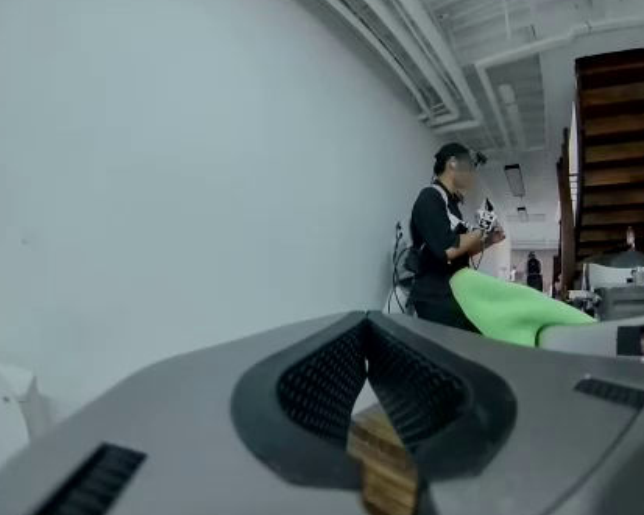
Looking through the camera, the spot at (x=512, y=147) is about 6.6 feet away.
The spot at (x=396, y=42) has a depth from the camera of 4.0 feet.
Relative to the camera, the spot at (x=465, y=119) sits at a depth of 5.6 feet.
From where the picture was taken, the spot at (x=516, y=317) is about 0.5 feet away.
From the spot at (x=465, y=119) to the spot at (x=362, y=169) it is 4.6 feet.
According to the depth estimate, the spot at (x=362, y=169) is 4.3 feet from the camera.
